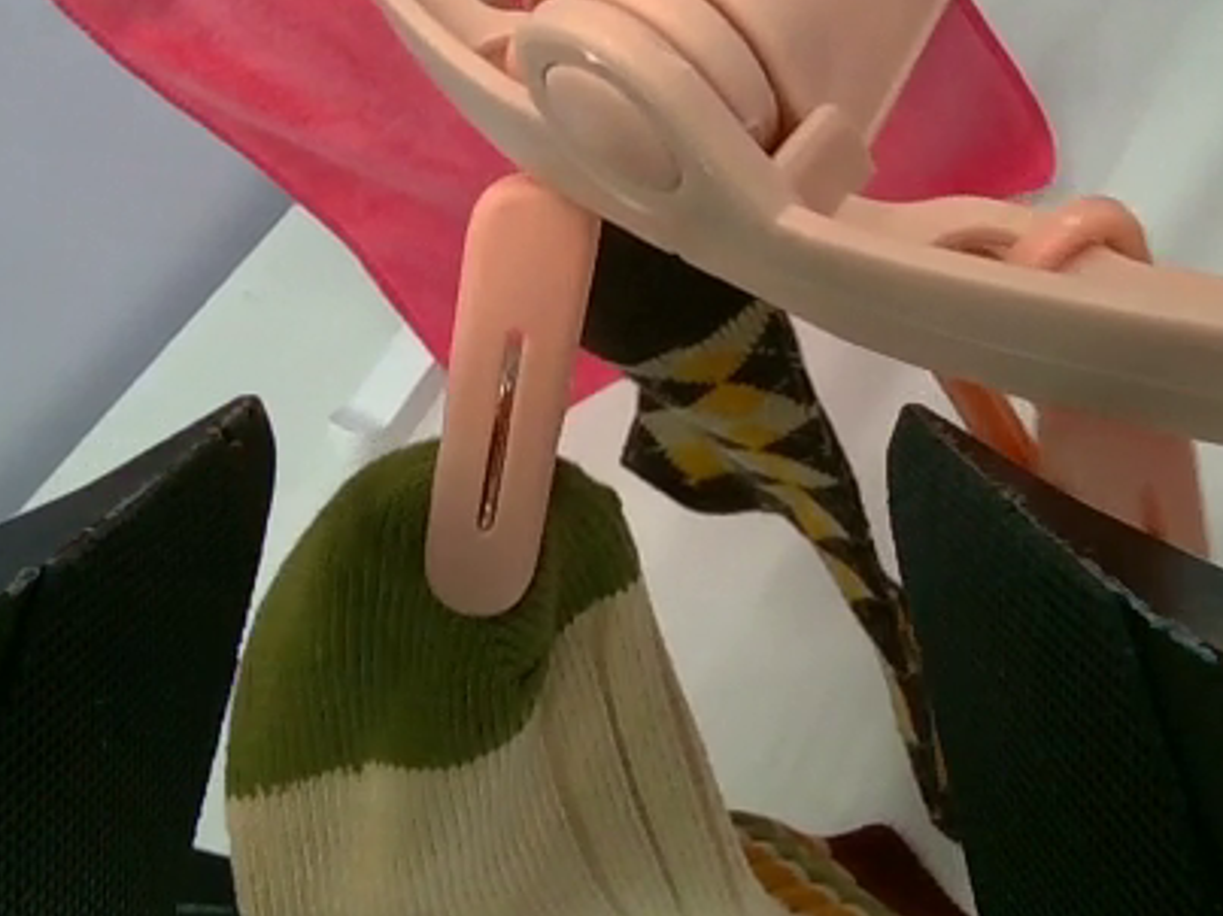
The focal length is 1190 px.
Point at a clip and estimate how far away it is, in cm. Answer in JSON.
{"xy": [529, 238], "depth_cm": 14.2}
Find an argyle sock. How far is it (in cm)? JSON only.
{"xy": [732, 435], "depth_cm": 24.6}
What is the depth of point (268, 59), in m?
0.44
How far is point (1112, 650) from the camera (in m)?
0.09
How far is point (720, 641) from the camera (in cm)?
45.5
